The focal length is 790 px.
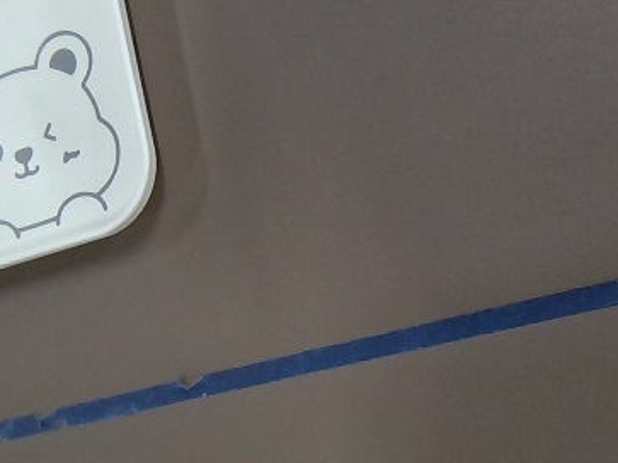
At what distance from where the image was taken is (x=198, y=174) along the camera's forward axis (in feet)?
1.207

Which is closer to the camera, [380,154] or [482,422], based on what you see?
[482,422]

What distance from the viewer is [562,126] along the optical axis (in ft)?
1.006

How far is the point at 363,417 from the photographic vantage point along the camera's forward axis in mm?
329

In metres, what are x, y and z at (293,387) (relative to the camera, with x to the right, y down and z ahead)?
(-0.007, 0.068, 0.342)

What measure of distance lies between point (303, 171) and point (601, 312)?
140mm

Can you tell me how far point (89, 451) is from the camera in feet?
1.242

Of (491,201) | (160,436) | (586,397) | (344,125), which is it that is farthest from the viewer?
(160,436)

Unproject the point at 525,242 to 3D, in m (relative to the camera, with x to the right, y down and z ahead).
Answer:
(0.087, 0.004, 0.309)

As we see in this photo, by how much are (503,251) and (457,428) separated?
0.075 metres

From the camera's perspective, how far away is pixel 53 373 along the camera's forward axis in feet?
1.276

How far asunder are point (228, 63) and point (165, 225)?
79 millimetres

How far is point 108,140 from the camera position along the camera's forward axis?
38.4cm

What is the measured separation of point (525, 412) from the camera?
30.4cm

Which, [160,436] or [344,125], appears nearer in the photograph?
[344,125]

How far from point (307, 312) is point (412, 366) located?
0.172 feet

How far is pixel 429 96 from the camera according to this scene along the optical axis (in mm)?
329

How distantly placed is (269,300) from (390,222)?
65 millimetres

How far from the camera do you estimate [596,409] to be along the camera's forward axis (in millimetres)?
293

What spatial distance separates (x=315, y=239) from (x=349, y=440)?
0.286ft

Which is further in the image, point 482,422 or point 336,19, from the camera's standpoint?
point 336,19

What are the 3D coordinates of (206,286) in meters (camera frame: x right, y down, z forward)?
(-0.045, 0.025, 0.361)

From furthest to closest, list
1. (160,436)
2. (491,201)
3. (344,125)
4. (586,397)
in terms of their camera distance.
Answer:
1. (160,436)
2. (344,125)
3. (491,201)
4. (586,397)
